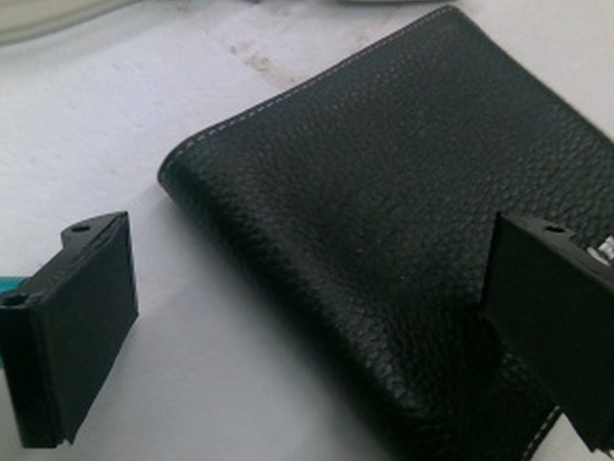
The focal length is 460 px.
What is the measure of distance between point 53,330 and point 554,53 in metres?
0.194

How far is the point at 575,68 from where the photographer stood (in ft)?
0.588

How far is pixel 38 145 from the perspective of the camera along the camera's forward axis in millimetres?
117

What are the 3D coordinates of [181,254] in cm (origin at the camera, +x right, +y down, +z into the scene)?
(-3.2, 0.6, 11.2)

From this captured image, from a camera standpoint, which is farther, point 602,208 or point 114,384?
point 602,208

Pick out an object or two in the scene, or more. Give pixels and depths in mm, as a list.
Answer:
- black leather wallet [409, 242]: 100 mm

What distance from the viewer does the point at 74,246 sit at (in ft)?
0.246

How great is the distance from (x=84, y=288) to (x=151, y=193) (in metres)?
0.051

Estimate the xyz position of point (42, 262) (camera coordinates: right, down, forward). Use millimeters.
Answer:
(-63, 8, 103)

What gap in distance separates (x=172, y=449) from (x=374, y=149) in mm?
80

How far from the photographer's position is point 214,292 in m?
0.110

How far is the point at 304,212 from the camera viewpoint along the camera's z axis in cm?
10.6

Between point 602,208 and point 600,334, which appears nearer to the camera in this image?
point 600,334

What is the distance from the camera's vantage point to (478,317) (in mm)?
97

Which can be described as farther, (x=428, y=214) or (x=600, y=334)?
(x=428, y=214)

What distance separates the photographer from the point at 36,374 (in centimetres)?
6.0

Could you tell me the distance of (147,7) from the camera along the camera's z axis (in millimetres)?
148

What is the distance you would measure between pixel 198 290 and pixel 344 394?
0.042m
